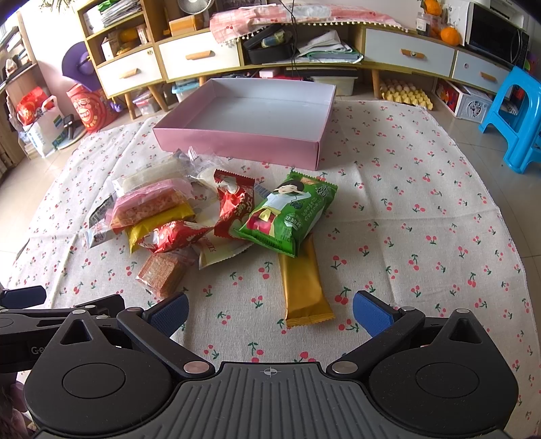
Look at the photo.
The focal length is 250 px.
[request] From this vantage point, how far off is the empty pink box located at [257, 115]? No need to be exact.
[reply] roughly 405 millimeters
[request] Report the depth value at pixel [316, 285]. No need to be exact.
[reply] roughly 211 millimeters
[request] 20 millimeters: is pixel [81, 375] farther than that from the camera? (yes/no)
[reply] yes
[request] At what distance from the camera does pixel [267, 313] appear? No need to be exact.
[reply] roughly 213 millimeters
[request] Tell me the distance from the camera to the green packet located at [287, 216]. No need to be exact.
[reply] roughly 205 millimeters
